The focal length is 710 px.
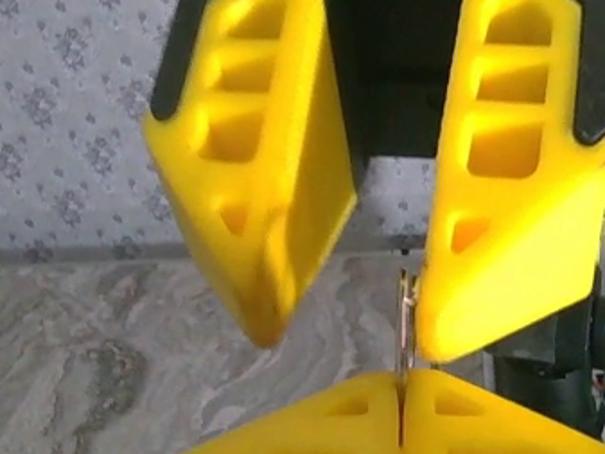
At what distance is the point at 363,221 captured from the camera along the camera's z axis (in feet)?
2.72

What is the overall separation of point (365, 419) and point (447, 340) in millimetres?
21

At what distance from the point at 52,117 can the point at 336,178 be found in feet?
2.51

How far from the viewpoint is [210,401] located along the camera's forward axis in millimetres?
600

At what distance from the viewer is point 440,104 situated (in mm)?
160

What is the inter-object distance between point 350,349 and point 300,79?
0.53 meters

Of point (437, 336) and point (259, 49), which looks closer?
point (437, 336)

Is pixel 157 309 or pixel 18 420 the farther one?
pixel 157 309

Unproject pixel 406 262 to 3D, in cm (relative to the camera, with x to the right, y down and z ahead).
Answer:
(10.8, 3.7, 73.0)

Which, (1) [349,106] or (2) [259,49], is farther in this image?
(1) [349,106]

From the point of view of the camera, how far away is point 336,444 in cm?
7.5

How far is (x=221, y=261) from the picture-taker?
10.4 centimetres

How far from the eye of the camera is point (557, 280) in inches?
4.10

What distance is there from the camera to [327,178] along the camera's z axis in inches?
5.32

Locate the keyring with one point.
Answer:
(403, 320)

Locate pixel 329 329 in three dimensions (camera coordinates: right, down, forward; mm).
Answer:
(26, 92, 657)

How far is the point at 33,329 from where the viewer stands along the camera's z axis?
732 millimetres

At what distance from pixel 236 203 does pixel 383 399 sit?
0.04 m
